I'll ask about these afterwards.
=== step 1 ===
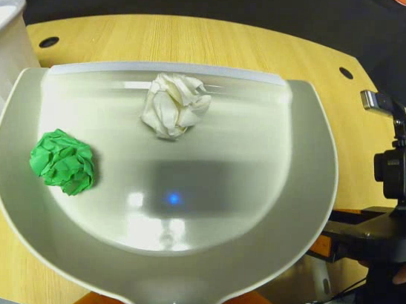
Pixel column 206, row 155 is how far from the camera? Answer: 171 millimetres
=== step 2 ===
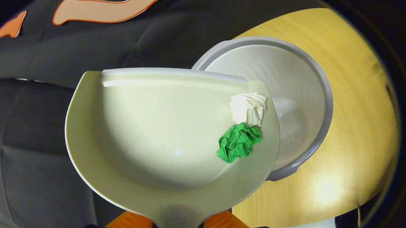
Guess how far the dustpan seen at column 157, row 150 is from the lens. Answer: 140 millimetres
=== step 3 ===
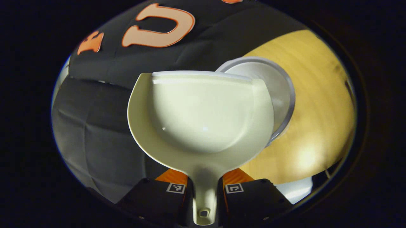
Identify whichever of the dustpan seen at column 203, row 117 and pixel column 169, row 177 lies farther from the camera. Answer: the dustpan seen at column 203, row 117
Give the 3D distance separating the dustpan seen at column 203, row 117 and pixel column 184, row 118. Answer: 27 millimetres
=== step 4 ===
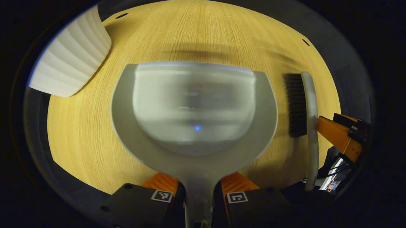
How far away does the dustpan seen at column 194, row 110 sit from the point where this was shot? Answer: 147 millimetres
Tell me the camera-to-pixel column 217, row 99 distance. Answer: 151 millimetres
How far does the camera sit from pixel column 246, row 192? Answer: 63 millimetres
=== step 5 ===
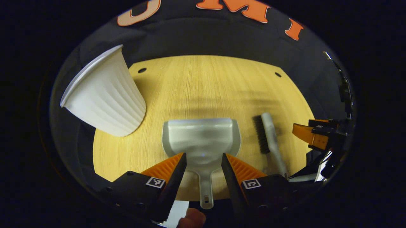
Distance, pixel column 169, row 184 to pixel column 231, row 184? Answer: 63 millimetres
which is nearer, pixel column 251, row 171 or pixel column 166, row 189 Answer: pixel column 166, row 189
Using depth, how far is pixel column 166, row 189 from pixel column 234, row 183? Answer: 63 millimetres
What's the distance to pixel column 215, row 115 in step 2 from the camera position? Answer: 161 millimetres
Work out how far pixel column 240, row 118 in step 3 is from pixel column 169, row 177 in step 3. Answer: 128 millimetres
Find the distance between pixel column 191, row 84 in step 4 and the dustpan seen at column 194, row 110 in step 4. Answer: 39 millimetres
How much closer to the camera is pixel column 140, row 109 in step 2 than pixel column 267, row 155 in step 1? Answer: 35 millimetres
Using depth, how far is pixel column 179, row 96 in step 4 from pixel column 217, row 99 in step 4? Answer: 50 millimetres
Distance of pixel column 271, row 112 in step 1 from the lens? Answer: 189 millimetres
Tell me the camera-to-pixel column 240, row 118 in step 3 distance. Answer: 143 millimetres
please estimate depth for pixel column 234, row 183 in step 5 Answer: 74 millimetres
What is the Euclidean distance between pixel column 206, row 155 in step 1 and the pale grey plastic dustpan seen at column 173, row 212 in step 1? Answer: 51 millimetres
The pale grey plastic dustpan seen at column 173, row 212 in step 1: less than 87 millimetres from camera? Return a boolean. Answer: false
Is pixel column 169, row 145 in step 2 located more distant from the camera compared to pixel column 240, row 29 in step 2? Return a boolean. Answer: false
